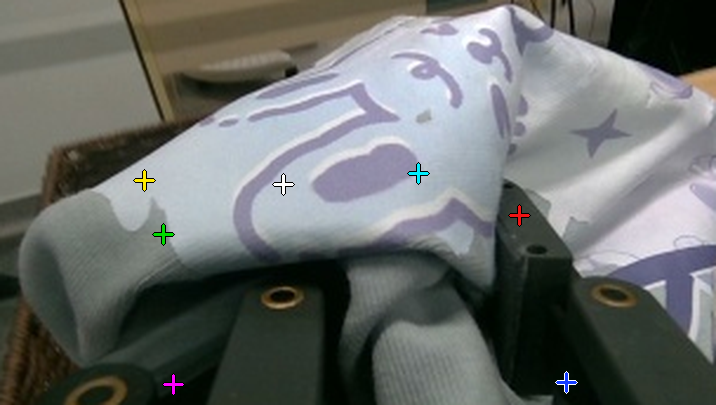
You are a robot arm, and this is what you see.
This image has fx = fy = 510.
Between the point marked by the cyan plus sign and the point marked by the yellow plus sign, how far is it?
4.4cm

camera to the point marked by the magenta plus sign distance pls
7.1cm

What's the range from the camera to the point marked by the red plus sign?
8.9cm

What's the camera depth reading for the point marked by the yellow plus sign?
8.3cm

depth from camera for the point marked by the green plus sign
7.8cm

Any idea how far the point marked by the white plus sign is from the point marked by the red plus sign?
4.1cm

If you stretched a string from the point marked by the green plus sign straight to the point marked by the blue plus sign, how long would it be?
6.4cm

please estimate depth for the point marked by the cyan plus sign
8.1cm

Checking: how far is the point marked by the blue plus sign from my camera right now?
7.6cm

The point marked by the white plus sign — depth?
8.1cm

